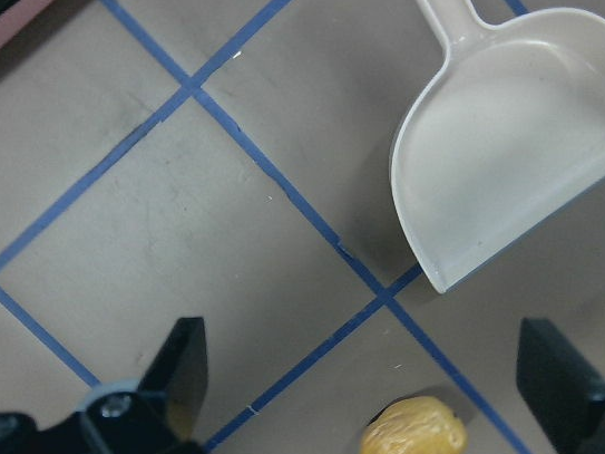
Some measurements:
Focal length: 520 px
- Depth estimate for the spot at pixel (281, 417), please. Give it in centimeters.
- Approx. 45.0 cm.
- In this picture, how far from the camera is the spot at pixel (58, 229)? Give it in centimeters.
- Approx. 42.5 cm.
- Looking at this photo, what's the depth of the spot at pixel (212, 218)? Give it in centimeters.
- Approx. 42.9 cm.
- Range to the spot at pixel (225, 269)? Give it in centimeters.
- Approx. 43.4 cm.
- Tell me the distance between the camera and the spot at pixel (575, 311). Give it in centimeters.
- Approx. 44.5 cm.
